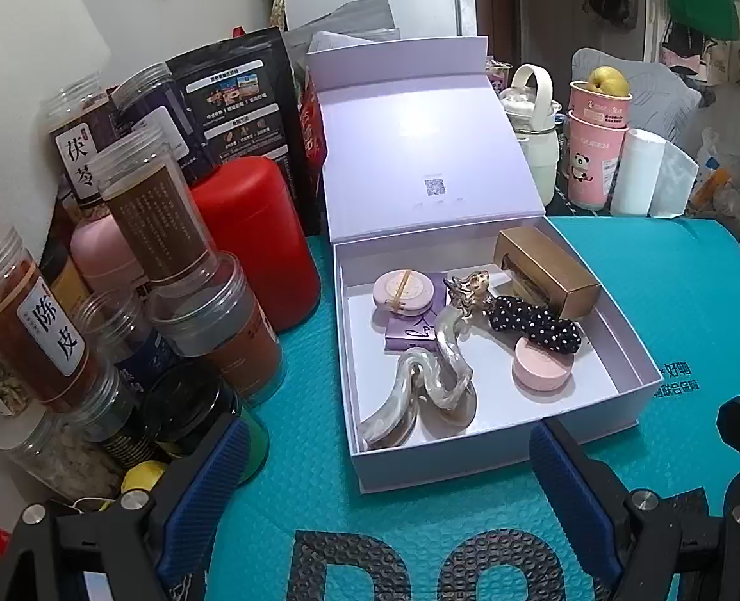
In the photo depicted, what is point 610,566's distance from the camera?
0.172 feet

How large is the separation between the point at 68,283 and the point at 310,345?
0.737 feet

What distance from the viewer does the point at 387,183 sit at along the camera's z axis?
0.391 m

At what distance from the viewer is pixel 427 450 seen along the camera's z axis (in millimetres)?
220

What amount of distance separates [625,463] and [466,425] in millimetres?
130

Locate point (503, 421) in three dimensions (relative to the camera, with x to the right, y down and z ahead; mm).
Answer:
(100, 91, 275)

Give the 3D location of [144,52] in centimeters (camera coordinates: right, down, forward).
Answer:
(-32.3, -35.2, 40.8)

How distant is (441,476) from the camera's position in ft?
0.804

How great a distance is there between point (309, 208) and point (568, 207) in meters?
0.360

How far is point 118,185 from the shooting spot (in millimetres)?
206

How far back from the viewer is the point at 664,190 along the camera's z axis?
42.2cm

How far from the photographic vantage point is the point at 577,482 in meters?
0.076

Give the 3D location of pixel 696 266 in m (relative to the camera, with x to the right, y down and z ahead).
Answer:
(0.405, -0.046, 0.364)

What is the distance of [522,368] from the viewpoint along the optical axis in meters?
0.287

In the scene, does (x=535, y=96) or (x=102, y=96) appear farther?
(x=535, y=96)

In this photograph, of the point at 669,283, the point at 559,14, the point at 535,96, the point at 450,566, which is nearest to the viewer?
the point at 450,566

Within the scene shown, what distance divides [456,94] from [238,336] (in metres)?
0.376

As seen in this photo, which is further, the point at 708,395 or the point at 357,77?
the point at 357,77

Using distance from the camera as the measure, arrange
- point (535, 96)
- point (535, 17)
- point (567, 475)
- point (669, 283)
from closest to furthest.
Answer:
point (567, 475) < point (669, 283) < point (535, 96) < point (535, 17)

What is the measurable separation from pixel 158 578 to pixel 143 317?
10.25 inches

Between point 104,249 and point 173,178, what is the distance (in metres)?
0.095

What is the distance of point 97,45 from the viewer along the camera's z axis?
10.89 inches
